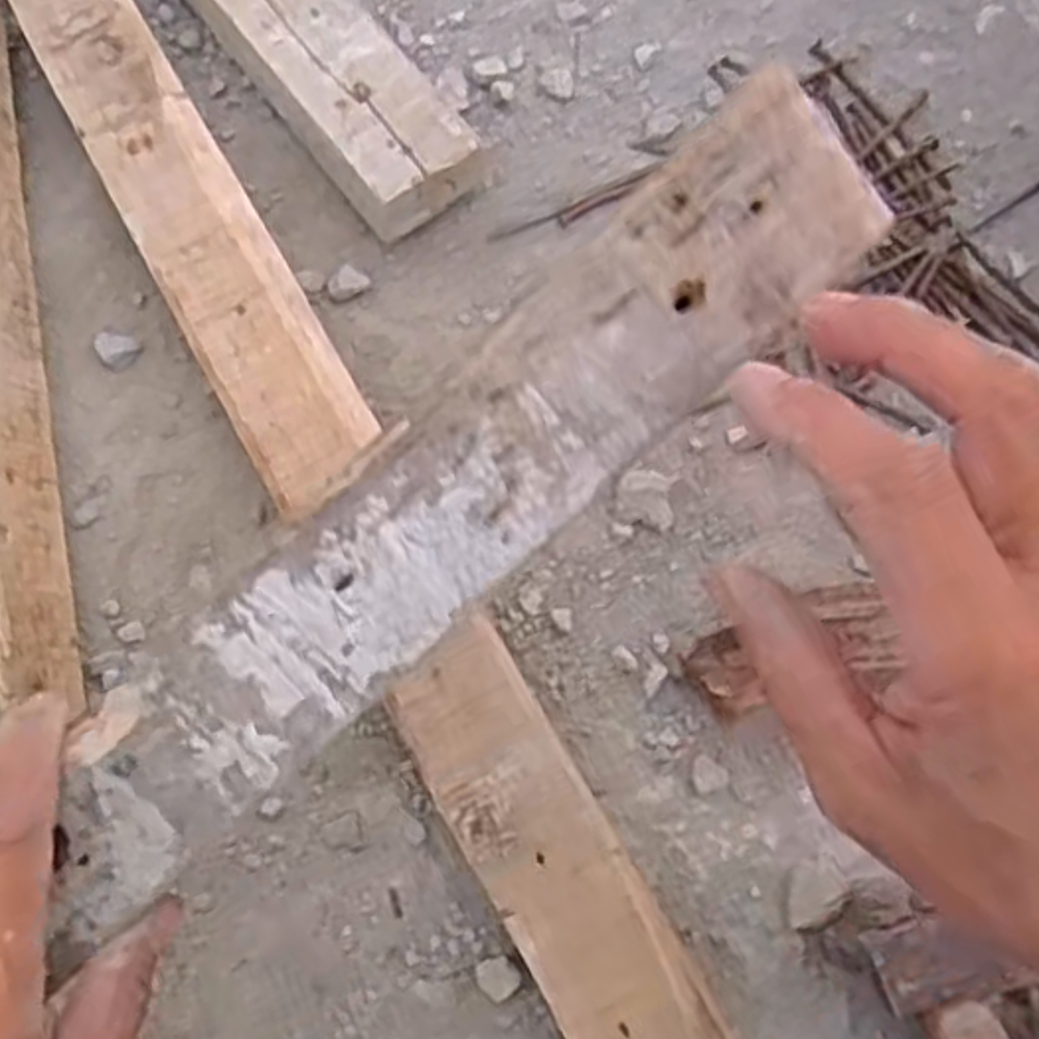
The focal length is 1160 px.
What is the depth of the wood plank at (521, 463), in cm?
31.8
